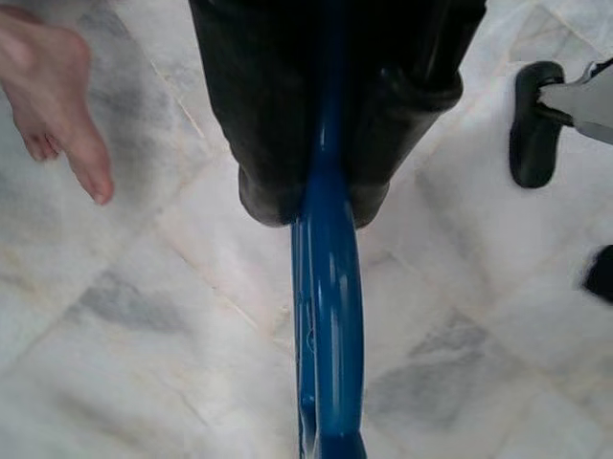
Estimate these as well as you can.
Distance between point (342, 393) and point (26, 121) please
I need it in mm.
Answer: About 638 millimetres
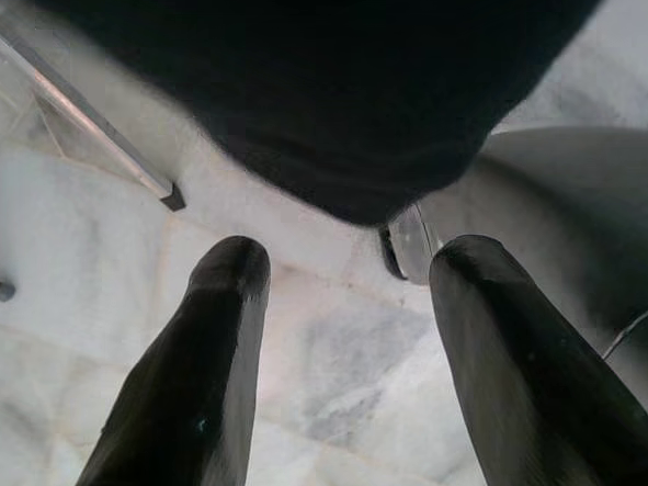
Distance between the metal rack leg at (75, 109) and the marble floor at (64, 229) please
I need it in mm.
Answer: About 254 millimetres
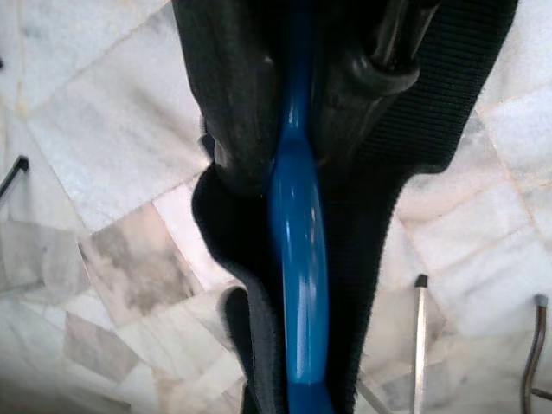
Distance between point (528, 308) and point (182, 296) please
I need it in mm.
Answer: About 946 millimetres
